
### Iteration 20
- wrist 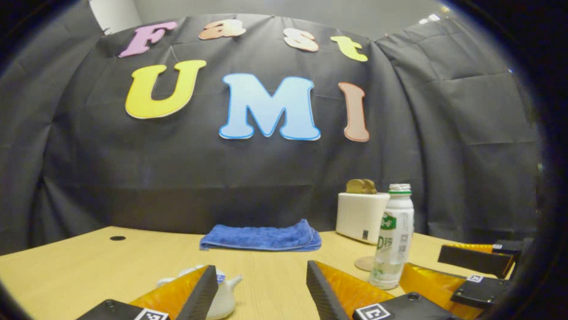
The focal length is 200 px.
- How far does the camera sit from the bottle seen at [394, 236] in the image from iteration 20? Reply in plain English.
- 245mm.

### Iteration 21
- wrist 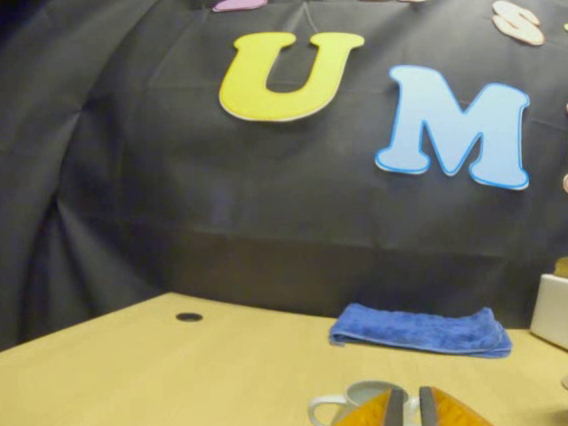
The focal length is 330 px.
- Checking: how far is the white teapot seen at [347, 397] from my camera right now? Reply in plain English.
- 238mm, roughly.
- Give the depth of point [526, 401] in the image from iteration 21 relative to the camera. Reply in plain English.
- Around 258mm.

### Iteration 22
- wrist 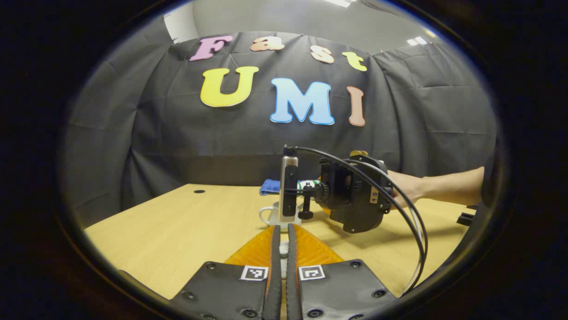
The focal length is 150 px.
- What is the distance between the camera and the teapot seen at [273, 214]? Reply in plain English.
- It's roughly 339mm from the lens.
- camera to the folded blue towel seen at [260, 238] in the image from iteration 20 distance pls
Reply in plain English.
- That's 523mm.
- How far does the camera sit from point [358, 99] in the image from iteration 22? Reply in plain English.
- It's roughly 850mm from the lens.
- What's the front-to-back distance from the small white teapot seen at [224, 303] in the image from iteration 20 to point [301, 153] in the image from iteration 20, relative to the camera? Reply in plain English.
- Around 543mm, I think.
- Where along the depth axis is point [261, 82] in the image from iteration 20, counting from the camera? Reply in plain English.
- 738mm.
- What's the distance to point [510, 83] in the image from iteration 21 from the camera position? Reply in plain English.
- Depth: 634mm.
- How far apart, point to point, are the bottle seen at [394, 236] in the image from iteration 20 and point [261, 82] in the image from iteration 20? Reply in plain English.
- Around 739mm.
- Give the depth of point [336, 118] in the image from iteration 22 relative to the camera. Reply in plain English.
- The camera is 822mm from point [336, 118] in the image from iteration 22.
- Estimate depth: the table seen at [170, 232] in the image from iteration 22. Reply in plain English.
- Approximately 236mm.
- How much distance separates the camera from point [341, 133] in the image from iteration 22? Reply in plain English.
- About 831mm from the camera.
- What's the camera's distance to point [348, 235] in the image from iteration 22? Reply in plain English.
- Roughly 282mm from the viewpoint.
